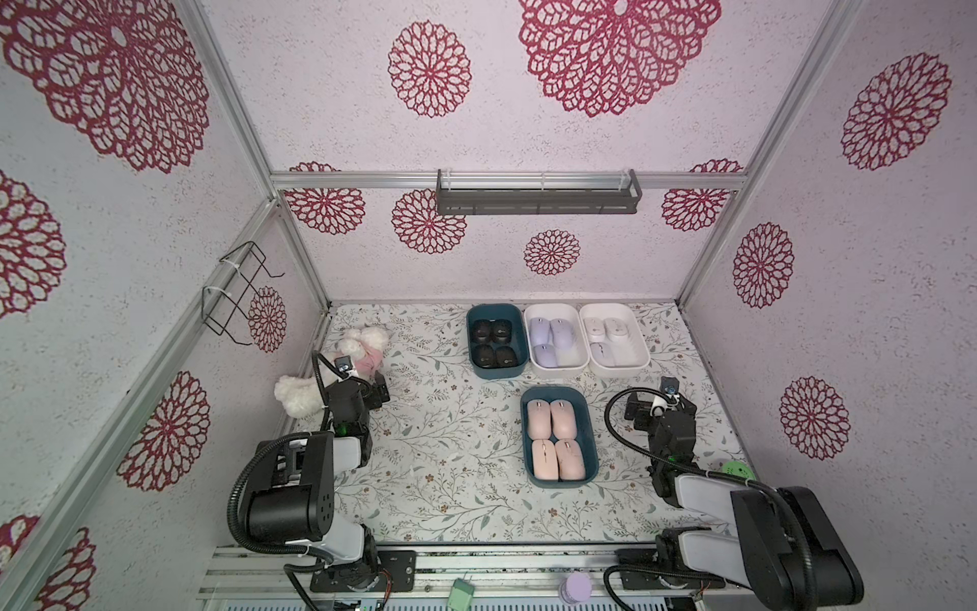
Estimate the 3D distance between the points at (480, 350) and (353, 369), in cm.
38.5
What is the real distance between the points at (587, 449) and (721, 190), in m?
0.760
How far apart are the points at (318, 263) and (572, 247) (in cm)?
77.2
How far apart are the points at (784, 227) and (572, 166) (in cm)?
50.6
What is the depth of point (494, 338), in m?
1.120
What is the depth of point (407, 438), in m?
0.945
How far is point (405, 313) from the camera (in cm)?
121.8
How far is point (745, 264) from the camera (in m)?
0.995
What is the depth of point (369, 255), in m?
1.140
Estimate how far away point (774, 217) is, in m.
0.899
